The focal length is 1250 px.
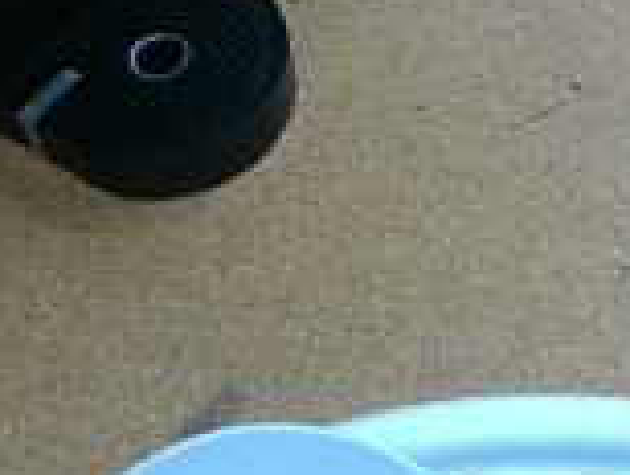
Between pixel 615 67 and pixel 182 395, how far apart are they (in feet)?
0.786

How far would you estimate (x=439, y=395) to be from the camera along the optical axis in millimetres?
475

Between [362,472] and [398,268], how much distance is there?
320mm

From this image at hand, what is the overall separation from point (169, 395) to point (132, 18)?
18.0cm

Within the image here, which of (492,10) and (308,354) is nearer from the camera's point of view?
(308,354)

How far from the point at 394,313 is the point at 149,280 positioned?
10.2 cm

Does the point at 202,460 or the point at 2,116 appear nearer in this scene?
the point at 202,460

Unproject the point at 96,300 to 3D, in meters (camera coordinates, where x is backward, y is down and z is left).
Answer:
(-0.511, 0.026, 0.089)

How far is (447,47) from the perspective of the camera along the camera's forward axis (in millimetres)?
574

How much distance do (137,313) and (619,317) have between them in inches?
7.39

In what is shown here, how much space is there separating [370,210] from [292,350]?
72mm

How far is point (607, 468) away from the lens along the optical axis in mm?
263

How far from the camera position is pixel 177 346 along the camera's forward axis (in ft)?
1.626

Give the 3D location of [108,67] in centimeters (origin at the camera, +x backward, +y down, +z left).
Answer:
(-54.6, -7.5, 9.1)

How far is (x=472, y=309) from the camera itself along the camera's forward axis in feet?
1.623

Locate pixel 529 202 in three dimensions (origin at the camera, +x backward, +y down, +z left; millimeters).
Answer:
(-520, -15, -88)

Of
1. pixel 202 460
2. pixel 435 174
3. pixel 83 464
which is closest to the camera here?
pixel 202 460

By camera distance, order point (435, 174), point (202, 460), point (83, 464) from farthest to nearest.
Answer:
point (435, 174) → point (83, 464) → point (202, 460)

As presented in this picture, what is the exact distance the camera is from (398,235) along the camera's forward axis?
0.517m

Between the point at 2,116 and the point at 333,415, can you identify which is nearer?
the point at 333,415

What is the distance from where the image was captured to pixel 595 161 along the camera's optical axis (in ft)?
1.738

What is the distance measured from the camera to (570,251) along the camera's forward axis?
0.506 m

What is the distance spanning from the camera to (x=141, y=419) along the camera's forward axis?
0.479 meters
